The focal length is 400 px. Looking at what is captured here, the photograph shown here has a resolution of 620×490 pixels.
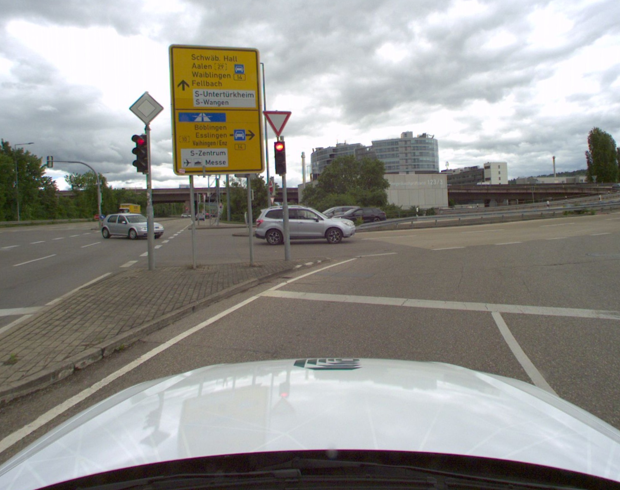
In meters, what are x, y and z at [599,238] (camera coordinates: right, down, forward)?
(11.66, -0.29, 15.80)

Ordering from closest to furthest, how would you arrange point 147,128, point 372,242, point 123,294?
1. point 123,294
2. point 147,128
3. point 372,242

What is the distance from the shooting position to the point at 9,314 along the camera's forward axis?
20.7 feet

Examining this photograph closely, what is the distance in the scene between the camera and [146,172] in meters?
9.74

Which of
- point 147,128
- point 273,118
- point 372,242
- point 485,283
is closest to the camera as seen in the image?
point 485,283

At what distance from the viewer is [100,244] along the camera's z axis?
64.0ft

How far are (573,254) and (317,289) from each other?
28.2 ft

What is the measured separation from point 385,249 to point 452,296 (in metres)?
7.63

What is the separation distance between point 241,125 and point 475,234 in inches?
544

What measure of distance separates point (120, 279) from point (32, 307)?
1.94 m

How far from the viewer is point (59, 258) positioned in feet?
47.2

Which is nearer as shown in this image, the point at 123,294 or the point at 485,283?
the point at 123,294

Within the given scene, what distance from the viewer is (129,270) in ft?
33.9

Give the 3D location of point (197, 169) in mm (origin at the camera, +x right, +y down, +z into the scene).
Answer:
(-2815, -1896, 10033)

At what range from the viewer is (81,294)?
6.92 meters

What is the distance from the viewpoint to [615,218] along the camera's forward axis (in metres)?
25.8

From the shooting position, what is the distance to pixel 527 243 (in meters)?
14.7

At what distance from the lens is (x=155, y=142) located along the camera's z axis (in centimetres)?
974

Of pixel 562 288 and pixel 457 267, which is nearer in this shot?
pixel 562 288

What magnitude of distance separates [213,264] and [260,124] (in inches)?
171

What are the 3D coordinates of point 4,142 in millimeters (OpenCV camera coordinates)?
(-39767, -13313, 52323)

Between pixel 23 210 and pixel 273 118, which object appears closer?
pixel 273 118

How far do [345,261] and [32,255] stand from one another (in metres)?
11.8
